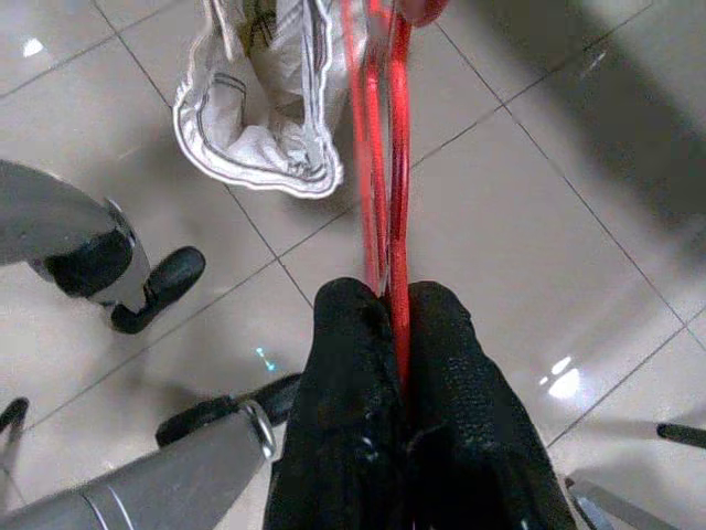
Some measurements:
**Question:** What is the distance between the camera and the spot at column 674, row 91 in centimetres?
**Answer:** approx. 91.8cm

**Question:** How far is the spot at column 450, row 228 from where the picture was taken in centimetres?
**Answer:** approx. 81.9cm

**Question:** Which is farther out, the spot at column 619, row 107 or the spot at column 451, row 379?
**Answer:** the spot at column 619, row 107

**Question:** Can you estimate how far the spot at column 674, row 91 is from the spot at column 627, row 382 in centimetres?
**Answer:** approx. 60.6cm

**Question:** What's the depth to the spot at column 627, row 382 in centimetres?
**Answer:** approx. 79.0cm

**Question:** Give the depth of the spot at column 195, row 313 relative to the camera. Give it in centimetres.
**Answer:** approx. 73.7cm

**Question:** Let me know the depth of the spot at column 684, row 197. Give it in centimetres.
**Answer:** approx. 88.1cm

